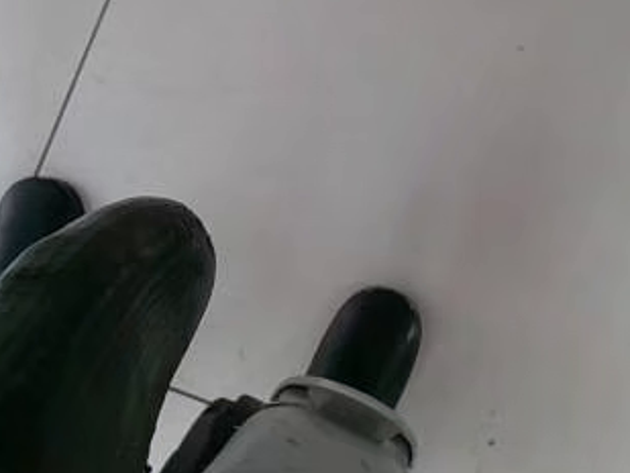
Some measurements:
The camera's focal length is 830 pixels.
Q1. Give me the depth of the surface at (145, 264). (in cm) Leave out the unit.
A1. 8.3

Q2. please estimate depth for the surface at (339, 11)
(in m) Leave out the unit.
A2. 0.617

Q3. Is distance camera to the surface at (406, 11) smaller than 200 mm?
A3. No.

